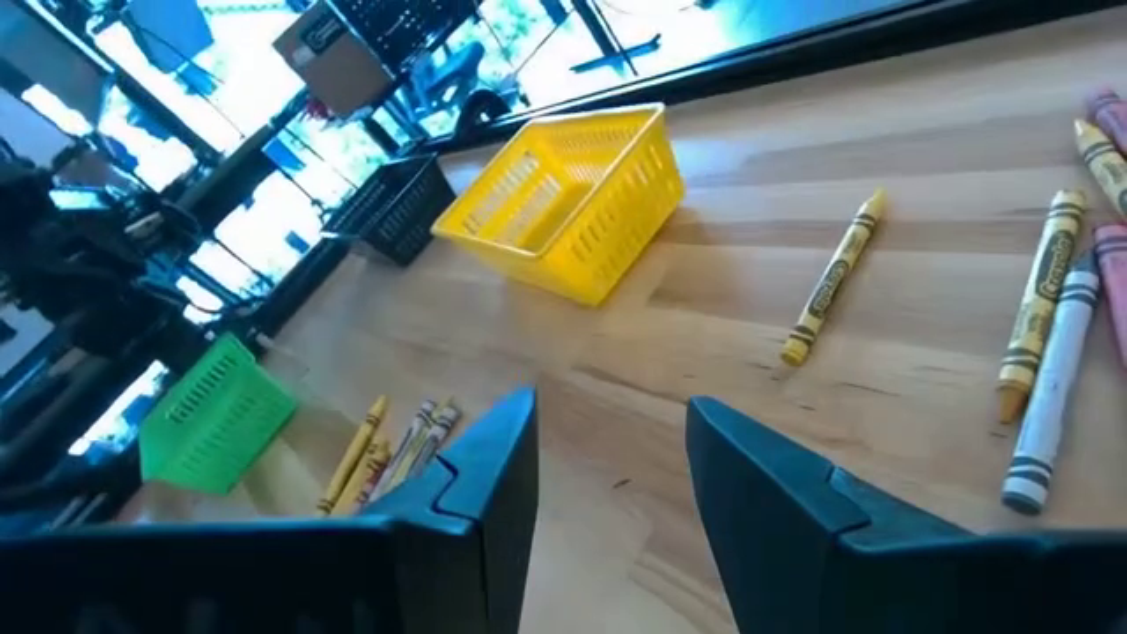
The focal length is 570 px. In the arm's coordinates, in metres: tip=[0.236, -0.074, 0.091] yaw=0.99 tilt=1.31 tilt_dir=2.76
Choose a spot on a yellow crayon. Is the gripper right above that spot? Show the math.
Yellow crayon: at (800, 342)
Going straight down, the gripper lands at: (826, 610)
Offset right in the image ≈ 0.024 m, ignoring height (the point only appears left of the landing spot because of the viewpoint)
Offset up in the image ≈ 0.092 m
Image right, in the arm's axes = (cos(yaw), sin(yaw)) = (cos(0.99), sin(0.99)) = (0.549, 0.836)
Image up, in the arm's axes = (-sin(yaw), cos(yaw)) = (-0.836, 0.549)
Move = offset right × image right + offset up × image up = 0.024 × (0.549, 0.836) + 0.092 × (-0.836, 0.549) = (-0.064, 0.071) m
New position = tip + move = (0.236, -0.074) + (-0.064, 0.071) = (0.172, -0.003) m
Length of the move = √((-0.064)² + 0.071²) = 0.096 m
Lined up (within 0.02 m)? 0.096 ≥ 0.02, so no
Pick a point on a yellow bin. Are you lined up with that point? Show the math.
Yellow bin: at (522, 228)
Going straight down, the gripper lands at: (826, 610)
Offset right in the image ≈ -0.119 m
Offset up in the image ≈ 0.295 m
Image right, in the arm's axes = (cos(yaw), sin(yaw)) = (cos(0.99), sin(0.99)) = (0.549, 0.836)
Image up, in the arm's axes = (-sin(yaw), cos(yaw)) = (-0.836, 0.549)
Move = offset right × image right + offset up × image up = -0.119 × (0.549, 0.836) + 0.295 × (-0.836, 0.549) = (-0.312, 0.062) m
New position = tip + move = (0.236, -0.074) + (-0.312, 0.062) = (-0.076, -0.012) m
Length of the move = √((-0.312)² + 0.062²) = 0.318 m
Lined up (within 0.02 m)? 0.318 ≥ 0.02, so no
